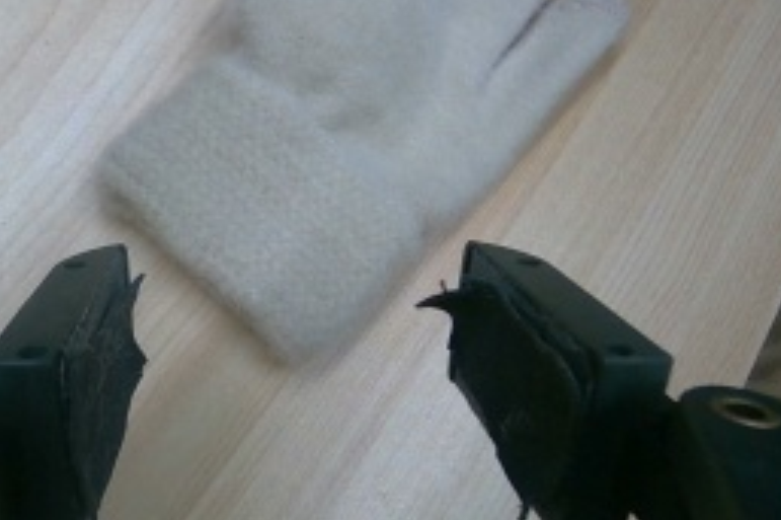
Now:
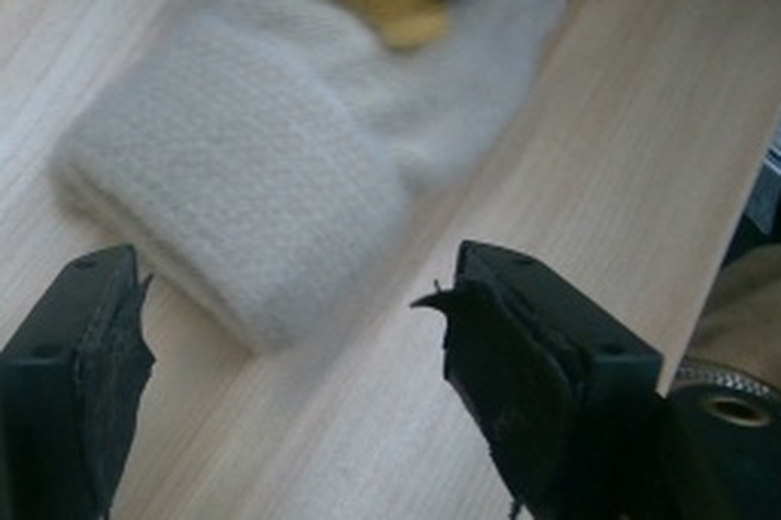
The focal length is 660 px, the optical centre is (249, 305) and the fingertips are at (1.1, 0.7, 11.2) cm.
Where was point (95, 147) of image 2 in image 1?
[125, 169]
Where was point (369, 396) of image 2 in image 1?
[411, 420]
